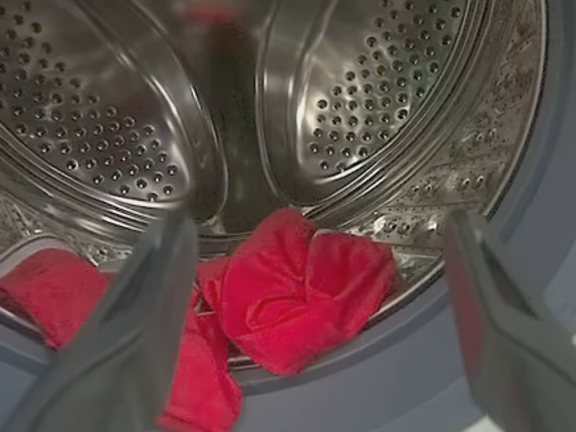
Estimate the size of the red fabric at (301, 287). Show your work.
True size ≈ 7.6 cm
Opposite edges: (246, 241), (356, 334)
Size in pixels = √((356 - 246)² + (334 - 241)²) = 144 px
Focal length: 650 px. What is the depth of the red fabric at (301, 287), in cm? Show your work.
Distance from the camera = focal length · true size / size in pixels = 650 · 7.6 / 144 = 34.3 cm
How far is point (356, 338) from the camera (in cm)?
31.0
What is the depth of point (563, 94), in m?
0.239
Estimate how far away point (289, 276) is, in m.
0.324
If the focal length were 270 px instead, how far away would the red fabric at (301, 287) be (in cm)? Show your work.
Distance from the camera = focal length · true size / size in pixels = 270 · 7.6 / 144 = 14.2 cm
